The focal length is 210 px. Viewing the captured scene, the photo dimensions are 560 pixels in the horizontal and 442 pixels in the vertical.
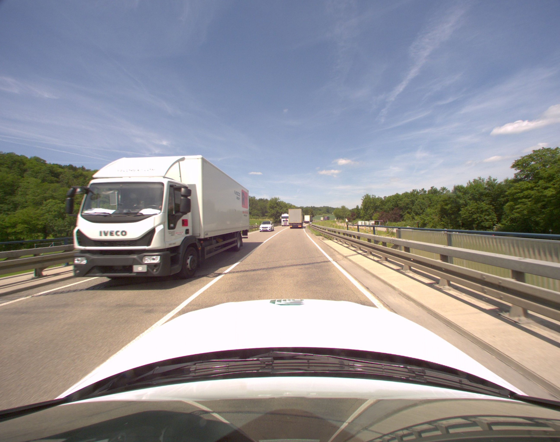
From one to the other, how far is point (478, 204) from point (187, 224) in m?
68.5

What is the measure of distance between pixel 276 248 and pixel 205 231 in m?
5.45

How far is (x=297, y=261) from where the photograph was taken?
7903mm

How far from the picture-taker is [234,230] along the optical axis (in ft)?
33.2

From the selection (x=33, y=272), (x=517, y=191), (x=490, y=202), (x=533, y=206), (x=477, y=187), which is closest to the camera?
(x=33, y=272)

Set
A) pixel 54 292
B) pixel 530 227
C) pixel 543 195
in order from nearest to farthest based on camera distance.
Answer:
pixel 54 292 → pixel 543 195 → pixel 530 227

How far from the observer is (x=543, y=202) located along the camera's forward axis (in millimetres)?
31515

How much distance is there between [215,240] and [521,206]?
167 feet

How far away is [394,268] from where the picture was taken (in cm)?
587

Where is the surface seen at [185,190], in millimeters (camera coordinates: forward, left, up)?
(5969, 2808, 830)

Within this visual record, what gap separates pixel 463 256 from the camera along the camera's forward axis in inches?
143

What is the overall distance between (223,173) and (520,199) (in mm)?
53798

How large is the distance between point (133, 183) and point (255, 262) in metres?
4.63

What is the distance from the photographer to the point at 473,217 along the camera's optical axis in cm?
5211

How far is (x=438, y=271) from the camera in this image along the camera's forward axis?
12.8ft

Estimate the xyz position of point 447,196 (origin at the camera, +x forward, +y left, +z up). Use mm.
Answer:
(65837, -51427, 7286)

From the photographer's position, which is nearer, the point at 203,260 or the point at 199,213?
the point at 199,213

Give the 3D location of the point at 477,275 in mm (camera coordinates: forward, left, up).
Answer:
(3071, -2839, -811)

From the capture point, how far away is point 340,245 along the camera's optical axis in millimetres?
11593

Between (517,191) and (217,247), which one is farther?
(517,191)

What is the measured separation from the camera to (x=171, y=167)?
7374mm

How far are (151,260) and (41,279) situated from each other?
12.1ft

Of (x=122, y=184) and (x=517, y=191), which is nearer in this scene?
(x=122, y=184)
